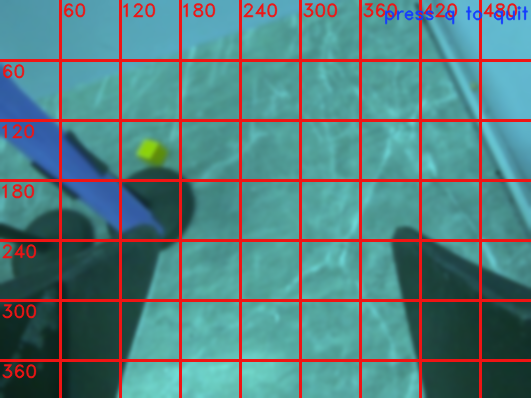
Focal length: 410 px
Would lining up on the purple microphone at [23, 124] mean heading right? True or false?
false

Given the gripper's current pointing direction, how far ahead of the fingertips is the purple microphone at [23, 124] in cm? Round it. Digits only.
14

